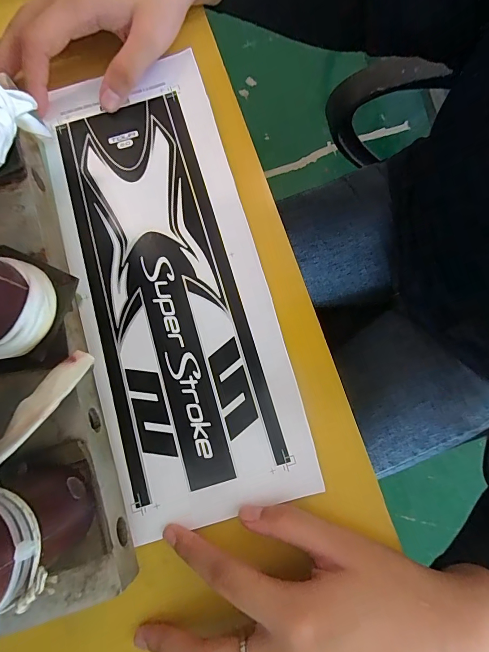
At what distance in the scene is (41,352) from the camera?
189mm

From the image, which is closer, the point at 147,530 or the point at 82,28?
the point at 147,530

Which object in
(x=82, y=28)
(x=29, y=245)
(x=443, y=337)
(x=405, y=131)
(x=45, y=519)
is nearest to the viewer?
(x=45, y=519)

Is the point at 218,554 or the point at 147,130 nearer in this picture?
the point at 218,554

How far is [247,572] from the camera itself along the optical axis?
0.589 ft

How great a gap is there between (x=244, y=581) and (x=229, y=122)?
1.973ft

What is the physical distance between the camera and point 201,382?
226 millimetres

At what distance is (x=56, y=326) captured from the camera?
19.0cm

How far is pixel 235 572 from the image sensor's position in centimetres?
18.0

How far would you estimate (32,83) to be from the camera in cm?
25.0

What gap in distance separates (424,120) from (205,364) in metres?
1.30

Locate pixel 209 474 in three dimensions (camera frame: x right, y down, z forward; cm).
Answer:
(-2.1, 9.0, 21.6)

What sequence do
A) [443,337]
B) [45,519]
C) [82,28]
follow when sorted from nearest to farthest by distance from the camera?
[45,519], [82,28], [443,337]

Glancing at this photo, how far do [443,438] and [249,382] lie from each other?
0.35m

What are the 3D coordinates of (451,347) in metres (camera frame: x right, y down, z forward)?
(0.256, 0.027, 0.437)

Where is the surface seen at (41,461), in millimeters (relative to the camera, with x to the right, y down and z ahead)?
(-97, 65, 173)

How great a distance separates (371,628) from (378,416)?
30.7cm

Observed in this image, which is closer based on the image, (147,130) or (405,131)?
(147,130)

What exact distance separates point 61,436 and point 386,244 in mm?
421

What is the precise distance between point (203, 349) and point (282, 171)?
105.4 centimetres

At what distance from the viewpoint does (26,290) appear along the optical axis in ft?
0.57

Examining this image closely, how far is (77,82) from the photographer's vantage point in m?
0.27

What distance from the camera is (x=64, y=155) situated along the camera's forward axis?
0.26 m
